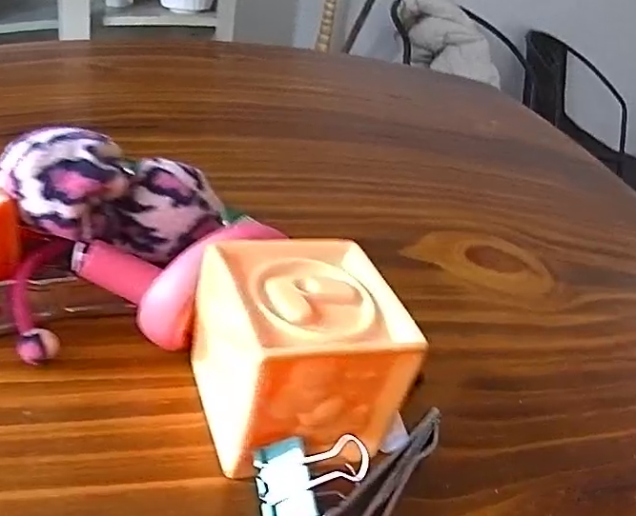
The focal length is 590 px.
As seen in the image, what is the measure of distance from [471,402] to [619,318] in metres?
0.17

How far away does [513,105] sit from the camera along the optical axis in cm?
72.0

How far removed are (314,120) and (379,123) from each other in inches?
2.47

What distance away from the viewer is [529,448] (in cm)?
22.0

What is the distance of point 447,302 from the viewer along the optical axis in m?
0.29

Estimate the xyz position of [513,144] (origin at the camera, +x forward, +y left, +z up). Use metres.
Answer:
(0.565, -0.199, 0.120)

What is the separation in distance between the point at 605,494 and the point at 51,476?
214 millimetres

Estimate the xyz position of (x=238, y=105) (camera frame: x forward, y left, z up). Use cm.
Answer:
(46.4, 5.7, 12.4)

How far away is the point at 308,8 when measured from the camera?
193.8cm

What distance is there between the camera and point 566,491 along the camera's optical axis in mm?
206

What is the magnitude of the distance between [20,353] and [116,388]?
37 millimetres

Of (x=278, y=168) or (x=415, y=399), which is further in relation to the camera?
(x=278, y=168)

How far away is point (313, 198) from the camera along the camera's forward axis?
0.35 meters

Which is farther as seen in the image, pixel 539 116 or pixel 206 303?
pixel 539 116

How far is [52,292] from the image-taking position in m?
0.20

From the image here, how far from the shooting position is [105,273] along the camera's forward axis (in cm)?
19.6

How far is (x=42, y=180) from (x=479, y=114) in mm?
532

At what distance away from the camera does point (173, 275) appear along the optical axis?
19.5 centimetres

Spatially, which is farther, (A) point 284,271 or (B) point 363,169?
(B) point 363,169

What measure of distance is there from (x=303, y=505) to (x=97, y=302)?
0.11 m

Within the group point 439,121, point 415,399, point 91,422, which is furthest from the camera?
point 439,121

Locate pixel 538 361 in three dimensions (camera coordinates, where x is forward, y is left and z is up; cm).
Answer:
(27.1, -10.9, -4.3)

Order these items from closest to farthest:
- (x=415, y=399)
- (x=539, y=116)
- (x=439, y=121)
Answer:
1. (x=415, y=399)
2. (x=439, y=121)
3. (x=539, y=116)
